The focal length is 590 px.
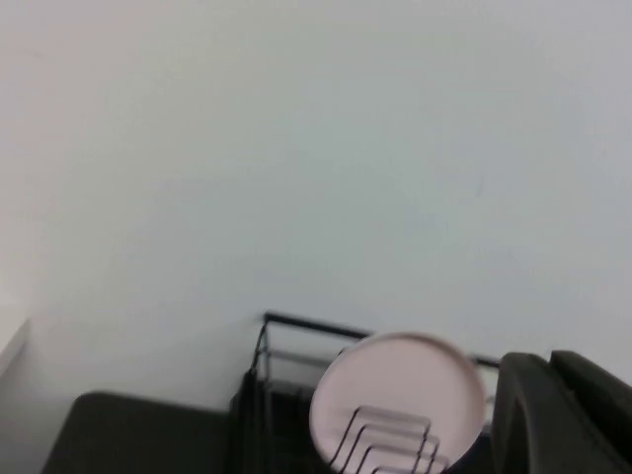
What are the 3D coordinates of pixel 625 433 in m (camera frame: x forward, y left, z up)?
(0.085, -0.045, -0.027)

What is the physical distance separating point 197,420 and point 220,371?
0.228 ft

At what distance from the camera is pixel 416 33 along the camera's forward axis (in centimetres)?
55.7

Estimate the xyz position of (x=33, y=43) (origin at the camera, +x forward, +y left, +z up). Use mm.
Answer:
(548, 254, 184)

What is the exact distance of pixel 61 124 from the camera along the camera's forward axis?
22.96 inches

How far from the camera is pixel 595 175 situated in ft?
2.051

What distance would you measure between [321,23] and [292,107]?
81 millimetres

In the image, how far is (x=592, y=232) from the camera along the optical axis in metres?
0.653

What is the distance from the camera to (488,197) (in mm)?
629

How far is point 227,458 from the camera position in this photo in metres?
0.665

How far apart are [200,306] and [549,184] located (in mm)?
398

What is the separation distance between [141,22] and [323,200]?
24.1 cm

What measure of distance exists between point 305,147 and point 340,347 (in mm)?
250

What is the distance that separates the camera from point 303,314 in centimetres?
68.2

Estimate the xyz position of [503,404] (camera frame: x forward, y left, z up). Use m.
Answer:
(0.110, -0.035, -0.029)

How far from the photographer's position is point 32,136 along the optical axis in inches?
22.98

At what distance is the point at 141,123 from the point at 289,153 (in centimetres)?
14.7

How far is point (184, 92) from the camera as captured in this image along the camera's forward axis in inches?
22.49
